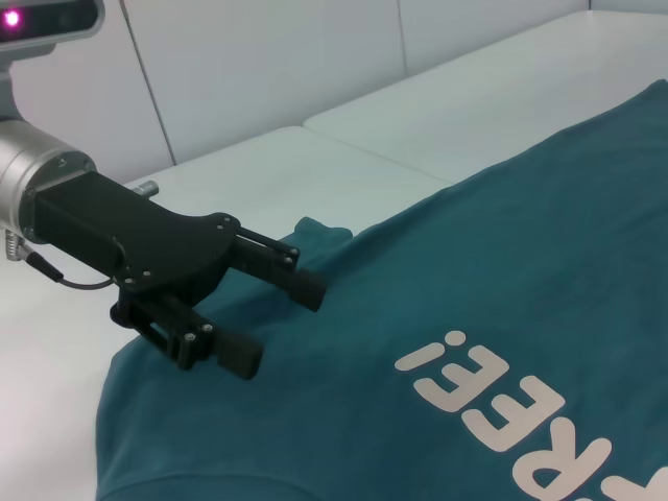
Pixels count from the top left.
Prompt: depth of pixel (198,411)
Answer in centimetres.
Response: Around 41.0 cm.

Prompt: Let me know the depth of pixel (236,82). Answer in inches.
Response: Around 34.4 in.

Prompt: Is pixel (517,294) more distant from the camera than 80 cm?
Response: No.

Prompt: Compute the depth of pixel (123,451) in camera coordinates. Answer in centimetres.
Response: Around 39.2 cm.

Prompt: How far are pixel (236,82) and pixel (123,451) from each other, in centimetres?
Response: Around 59.8 cm.

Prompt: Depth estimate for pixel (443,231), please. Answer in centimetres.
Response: Around 55.6 cm.

